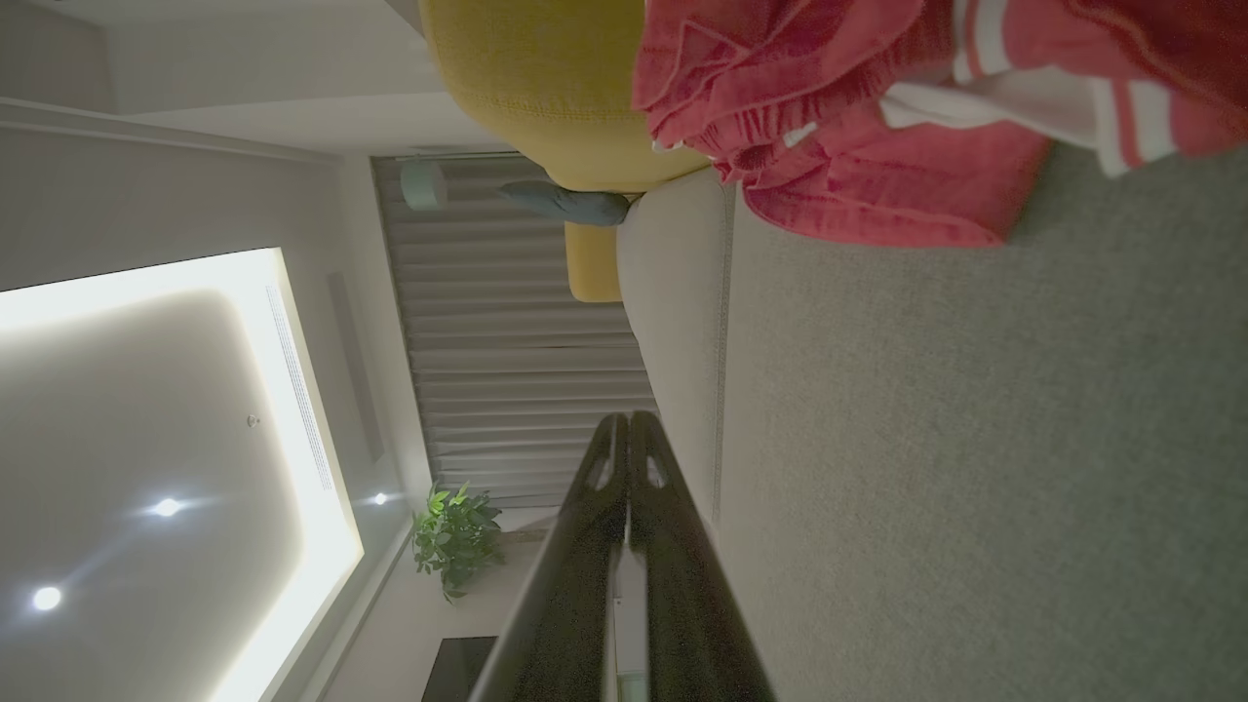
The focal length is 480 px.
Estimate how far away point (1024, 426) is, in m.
0.130
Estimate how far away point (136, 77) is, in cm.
155.5
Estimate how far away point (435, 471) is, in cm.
437.3
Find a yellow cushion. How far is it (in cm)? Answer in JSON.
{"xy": [546, 89], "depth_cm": 48.4}
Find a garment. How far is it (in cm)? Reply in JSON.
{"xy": [877, 186], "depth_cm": 16.1}
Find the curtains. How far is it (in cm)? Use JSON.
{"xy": [517, 341], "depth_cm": 400.4}
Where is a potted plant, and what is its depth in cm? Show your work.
Position in the image: (454, 541)
Edges: (417, 567), (489, 506)
Apparent span = √((489 - 417)² + (567 - 506)²) = 94 px
True span ≈ 70.7 cm
Depth = focal length · true span / apparent span = 480 · 70.7 / 94 = 361.0 cm
